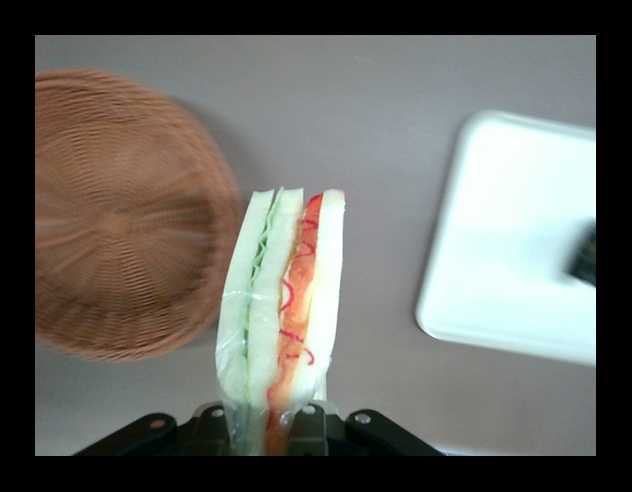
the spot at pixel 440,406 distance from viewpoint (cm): 44.3
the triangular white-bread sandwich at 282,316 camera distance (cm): 11.8
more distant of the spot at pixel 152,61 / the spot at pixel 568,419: spot at pixel 568,419
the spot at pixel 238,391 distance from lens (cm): 11.1
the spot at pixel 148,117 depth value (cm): 33.4
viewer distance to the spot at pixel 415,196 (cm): 38.4
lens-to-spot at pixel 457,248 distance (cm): 39.5
